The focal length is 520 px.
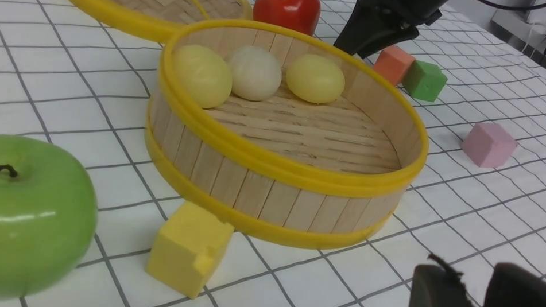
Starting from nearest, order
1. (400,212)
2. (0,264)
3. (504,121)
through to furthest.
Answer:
(0,264) → (400,212) → (504,121)

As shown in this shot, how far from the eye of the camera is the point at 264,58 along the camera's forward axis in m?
0.431

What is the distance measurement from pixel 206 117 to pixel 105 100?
0.418ft

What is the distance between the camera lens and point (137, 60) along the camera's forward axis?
48.0 centimetres

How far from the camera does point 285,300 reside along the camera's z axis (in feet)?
1.044

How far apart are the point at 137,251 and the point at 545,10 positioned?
1.432 metres

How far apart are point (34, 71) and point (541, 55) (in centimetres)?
131.8

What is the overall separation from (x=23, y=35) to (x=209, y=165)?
0.230 metres

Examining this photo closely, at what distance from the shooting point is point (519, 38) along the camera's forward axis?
1.411 m

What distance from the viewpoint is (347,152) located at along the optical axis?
424 millimetres

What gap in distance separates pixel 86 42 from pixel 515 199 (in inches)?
17.17

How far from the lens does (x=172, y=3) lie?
1.805ft

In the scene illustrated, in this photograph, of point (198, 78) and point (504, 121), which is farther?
point (504, 121)

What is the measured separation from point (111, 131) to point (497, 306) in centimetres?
33.3

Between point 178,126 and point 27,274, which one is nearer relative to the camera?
point 27,274

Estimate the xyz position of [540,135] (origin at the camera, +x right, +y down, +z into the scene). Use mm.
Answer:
(343, -23, 675)

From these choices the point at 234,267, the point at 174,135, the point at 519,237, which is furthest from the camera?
the point at 519,237

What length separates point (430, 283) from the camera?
0.103m

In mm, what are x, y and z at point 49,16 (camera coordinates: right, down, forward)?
(-207, -127, 485)

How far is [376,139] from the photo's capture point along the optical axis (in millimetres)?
455

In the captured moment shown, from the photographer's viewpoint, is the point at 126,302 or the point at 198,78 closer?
the point at 126,302

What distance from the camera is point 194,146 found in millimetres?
338

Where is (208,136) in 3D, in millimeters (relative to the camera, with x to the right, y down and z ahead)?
(-41, -11, 327)
